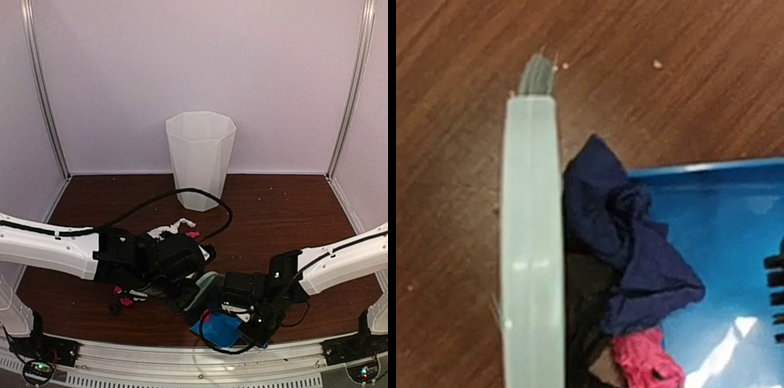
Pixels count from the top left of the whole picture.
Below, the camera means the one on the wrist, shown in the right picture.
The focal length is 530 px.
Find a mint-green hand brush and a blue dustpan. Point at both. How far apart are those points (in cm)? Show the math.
Mint-green hand brush: pixel (532, 324), depth ~ 8.4 cm
Blue dustpan: pixel (756, 307), depth ~ 19.6 cm
Offset in the image plane ~ 8.9 cm
Depth offset = 19.6 - 8.4 = 11.2 cm
Total distance = sqrt(offset in the image plane**2 + depth offset**2) = sqrt(8.9**2 + 11.2**2) = 14.3 cm
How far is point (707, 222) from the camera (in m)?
0.20
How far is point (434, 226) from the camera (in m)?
0.21
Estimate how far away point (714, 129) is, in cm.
20.6
